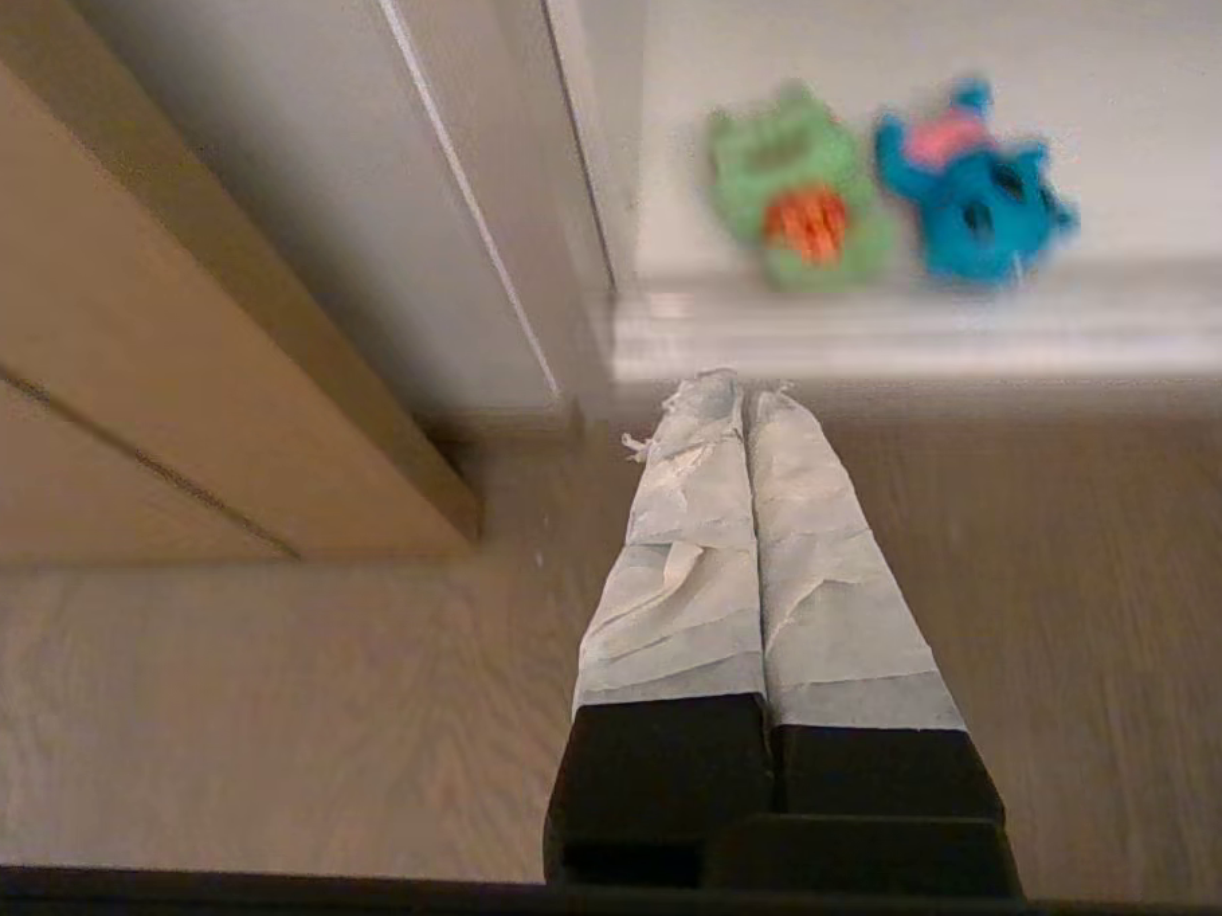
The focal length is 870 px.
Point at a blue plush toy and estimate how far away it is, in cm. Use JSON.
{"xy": [994, 215], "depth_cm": 66.7}
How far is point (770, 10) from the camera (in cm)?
88.5
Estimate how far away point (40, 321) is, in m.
0.39
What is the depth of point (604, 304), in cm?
71.0
